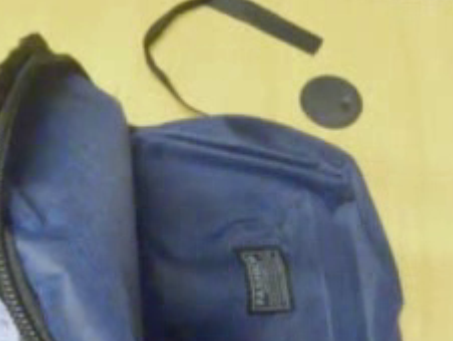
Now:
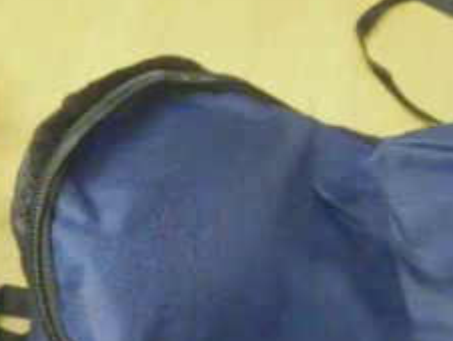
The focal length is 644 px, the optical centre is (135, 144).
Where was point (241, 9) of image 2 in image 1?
[47, 20]
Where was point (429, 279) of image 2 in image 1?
[178, 263]
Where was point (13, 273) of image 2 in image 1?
out of view
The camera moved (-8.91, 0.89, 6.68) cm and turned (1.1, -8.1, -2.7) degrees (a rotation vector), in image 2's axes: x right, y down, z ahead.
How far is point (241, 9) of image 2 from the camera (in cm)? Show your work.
Match in image 1: (47, 20)
Lens distortion: too large to triangulate
Depth ≈ 54.3 cm
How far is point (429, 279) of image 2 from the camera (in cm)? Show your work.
Match in image 1: (178, 263)
Lens distortion: too large to triangulate
Depth ≈ 34.5 cm
